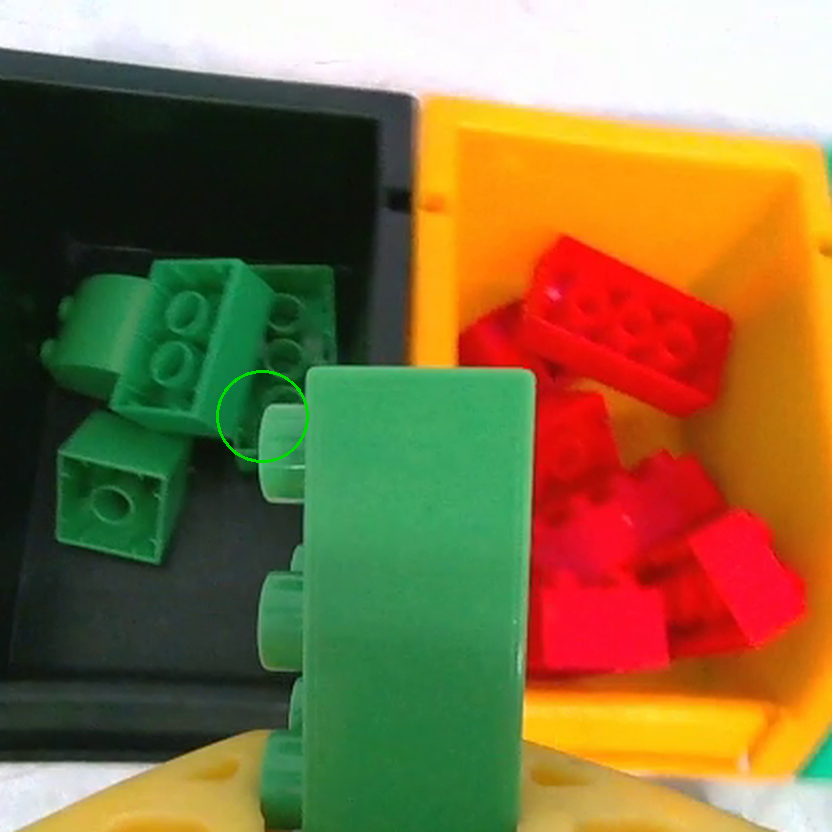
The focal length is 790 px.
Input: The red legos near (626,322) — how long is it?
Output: ~6.8 cm
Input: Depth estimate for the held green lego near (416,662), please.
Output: ~6.2 cm
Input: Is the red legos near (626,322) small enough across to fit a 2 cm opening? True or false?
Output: false
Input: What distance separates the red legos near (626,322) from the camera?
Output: ~24.7 cm
